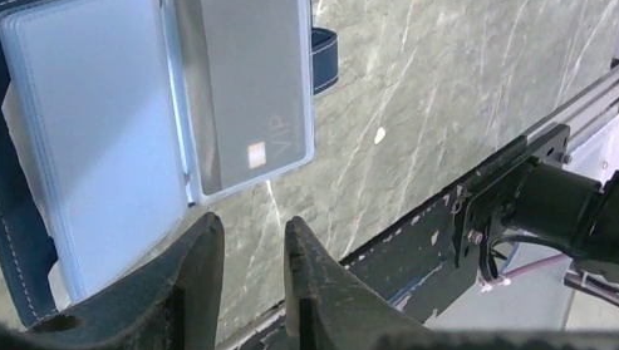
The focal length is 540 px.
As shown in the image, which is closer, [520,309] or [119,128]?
[119,128]

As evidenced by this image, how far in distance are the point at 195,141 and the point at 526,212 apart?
0.352 m

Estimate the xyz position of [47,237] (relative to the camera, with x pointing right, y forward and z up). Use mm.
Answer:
(-80, 160, -19)

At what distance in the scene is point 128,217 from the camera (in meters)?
0.189

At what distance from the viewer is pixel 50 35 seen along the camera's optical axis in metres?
0.136

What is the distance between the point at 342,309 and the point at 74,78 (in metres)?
0.106

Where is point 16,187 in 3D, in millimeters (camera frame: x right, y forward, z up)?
(-82, 147, -4)

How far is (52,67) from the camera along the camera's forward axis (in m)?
0.139

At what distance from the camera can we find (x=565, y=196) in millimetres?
457

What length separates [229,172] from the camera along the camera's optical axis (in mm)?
225

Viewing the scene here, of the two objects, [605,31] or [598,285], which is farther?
[598,285]

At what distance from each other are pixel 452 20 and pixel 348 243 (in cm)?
15.4

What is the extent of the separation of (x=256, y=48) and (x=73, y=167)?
3.45 inches

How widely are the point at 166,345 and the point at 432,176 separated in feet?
1.095

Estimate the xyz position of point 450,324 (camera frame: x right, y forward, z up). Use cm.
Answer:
(12.8, 51.1, -13.7)

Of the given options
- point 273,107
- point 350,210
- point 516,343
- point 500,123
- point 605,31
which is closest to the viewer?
point 516,343

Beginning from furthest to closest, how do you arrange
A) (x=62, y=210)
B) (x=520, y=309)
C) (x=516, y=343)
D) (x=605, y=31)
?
(x=520, y=309)
(x=605, y=31)
(x=62, y=210)
(x=516, y=343)

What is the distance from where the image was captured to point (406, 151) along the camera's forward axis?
1.162 ft

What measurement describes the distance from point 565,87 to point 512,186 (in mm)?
132

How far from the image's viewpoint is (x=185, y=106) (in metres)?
0.201

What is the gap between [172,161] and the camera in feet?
0.672

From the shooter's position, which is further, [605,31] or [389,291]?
[605,31]

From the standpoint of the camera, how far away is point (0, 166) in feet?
0.463
